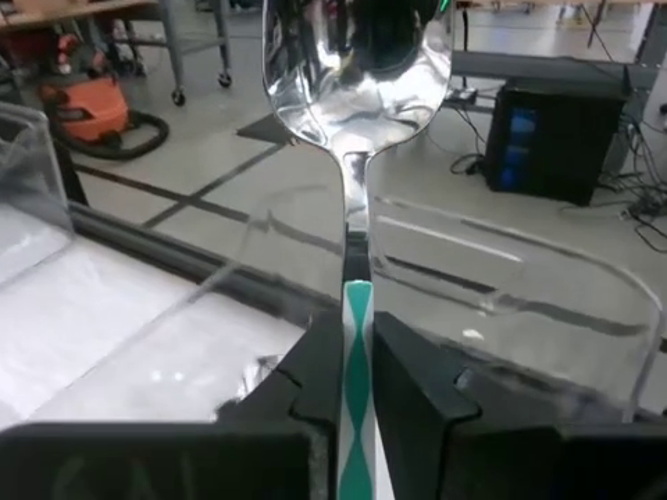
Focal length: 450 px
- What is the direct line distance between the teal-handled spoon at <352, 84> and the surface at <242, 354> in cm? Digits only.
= 20.3
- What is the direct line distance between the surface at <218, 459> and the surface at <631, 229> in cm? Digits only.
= 231.8
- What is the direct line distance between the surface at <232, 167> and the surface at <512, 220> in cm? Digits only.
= 146.1
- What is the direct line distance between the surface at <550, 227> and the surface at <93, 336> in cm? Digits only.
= 203.6
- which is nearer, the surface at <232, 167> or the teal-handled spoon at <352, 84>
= teal-handled spoon at <352, 84>
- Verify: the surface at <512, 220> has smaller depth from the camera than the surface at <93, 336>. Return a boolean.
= false
